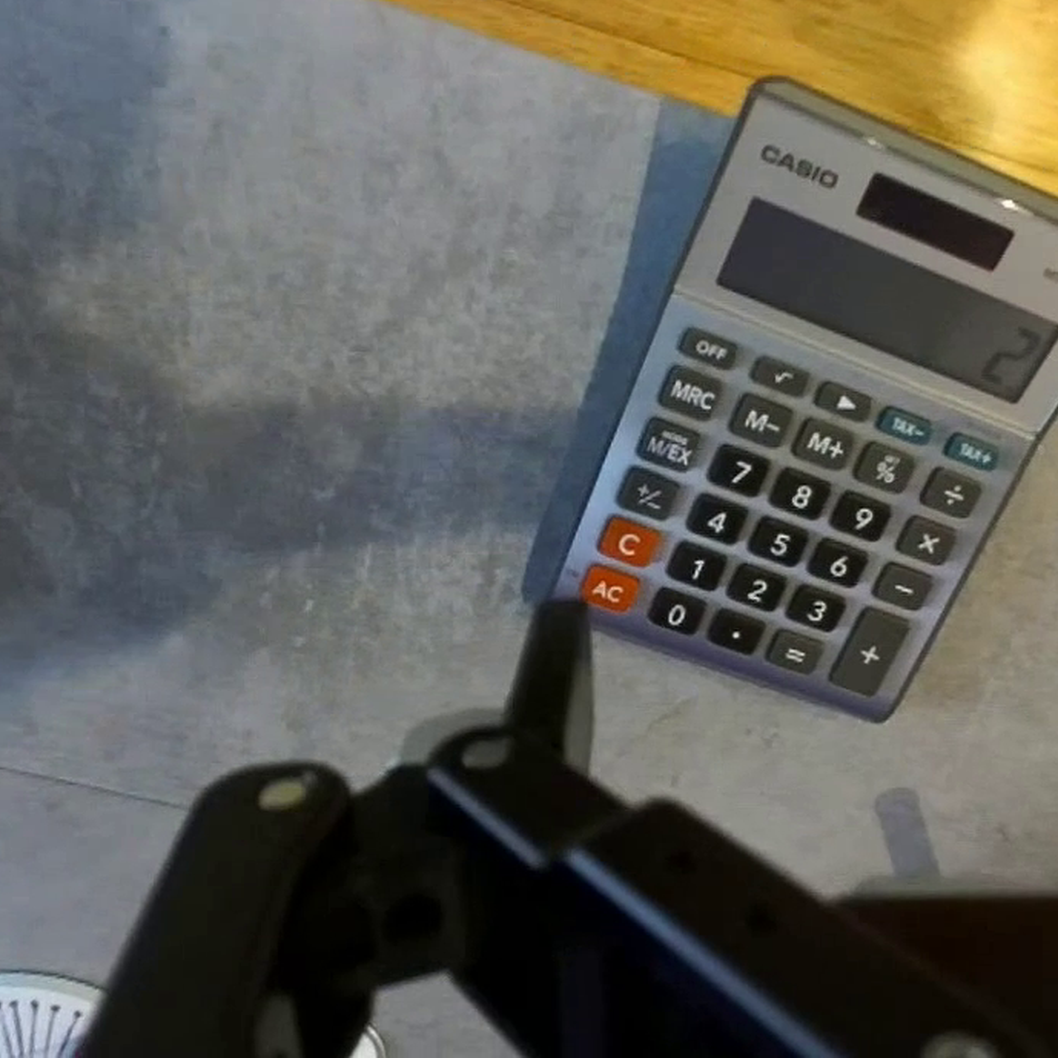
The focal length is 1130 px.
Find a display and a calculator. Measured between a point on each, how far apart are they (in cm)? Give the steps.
Display: at (814, 272), depth ≈ 26.9 cm
Calculator: at (902, 295), depth ≈ 27.2 cm
Difference across the image ≈ 2.2 cm
Depth difference = 27.2 − 26.9 = 0.3 cm
Distance = √(difference across the image² + depth difference²) = √(2.2² + 0.3²) = 2.2 cm
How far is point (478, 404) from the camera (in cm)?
29.1
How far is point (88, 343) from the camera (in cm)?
28.0
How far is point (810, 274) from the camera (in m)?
0.27
